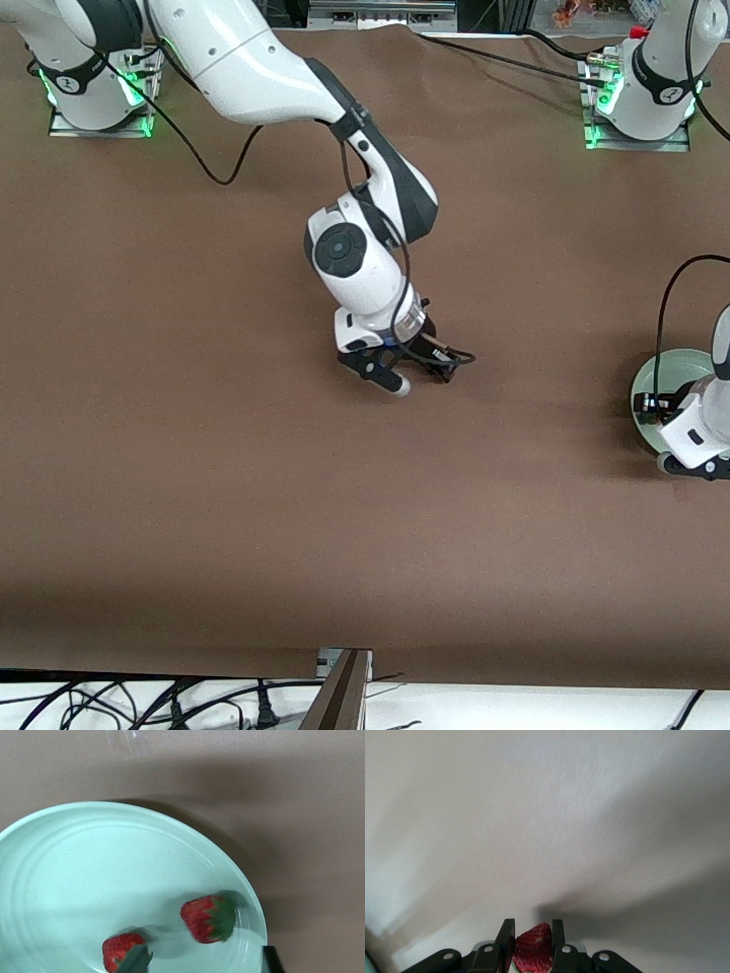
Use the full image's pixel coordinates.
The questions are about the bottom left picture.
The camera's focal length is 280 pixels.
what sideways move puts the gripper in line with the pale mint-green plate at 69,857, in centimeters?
9.0 centimeters left to line up with the pale mint-green plate at 69,857.
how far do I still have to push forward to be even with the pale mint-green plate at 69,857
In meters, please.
0.024 meters ahead.
